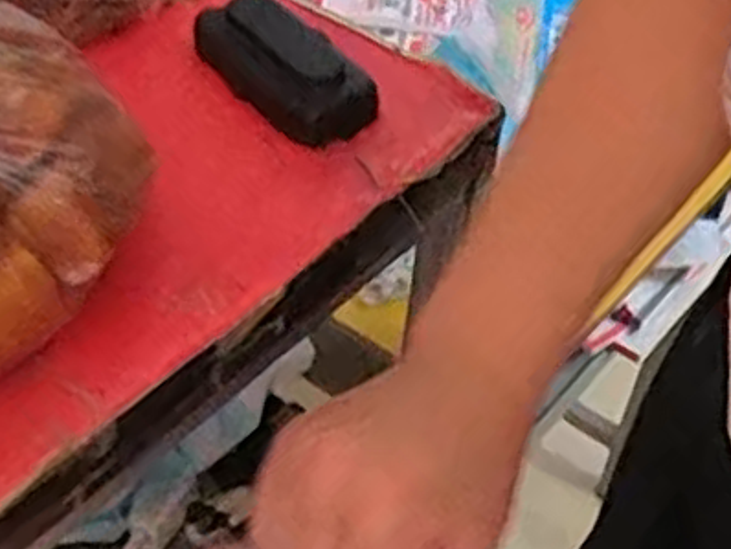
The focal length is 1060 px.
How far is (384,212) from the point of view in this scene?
47.8cm

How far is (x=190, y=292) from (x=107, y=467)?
0.074 m

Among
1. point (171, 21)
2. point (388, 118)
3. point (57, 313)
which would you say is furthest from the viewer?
point (171, 21)

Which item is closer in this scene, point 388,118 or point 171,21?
point 388,118

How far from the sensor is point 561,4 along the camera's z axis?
1.057 m

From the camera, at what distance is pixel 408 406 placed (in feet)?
1.189

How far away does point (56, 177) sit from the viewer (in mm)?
373

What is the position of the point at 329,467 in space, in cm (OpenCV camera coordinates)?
(-1.2, 6.4, 35.4)

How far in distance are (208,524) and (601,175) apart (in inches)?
16.05

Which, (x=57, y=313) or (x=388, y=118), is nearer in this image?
(x=57, y=313)

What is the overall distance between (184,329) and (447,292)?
0.103 metres

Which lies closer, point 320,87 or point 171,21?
point 320,87

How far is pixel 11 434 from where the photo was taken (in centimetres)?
36.7

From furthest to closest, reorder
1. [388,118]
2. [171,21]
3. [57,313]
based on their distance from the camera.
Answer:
[171,21] > [388,118] > [57,313]

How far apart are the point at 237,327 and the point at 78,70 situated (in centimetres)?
11.9

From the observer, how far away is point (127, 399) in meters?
0.390

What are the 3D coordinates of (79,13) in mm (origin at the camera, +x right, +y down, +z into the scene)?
(-142, -130, 530)

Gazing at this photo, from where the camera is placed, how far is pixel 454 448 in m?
0.356

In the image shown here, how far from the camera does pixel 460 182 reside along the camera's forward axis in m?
0.531

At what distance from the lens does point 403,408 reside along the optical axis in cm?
36.2

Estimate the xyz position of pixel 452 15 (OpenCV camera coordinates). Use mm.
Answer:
(85, -251, 1023)

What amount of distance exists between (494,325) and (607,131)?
0.084 meters

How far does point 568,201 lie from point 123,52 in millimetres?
265
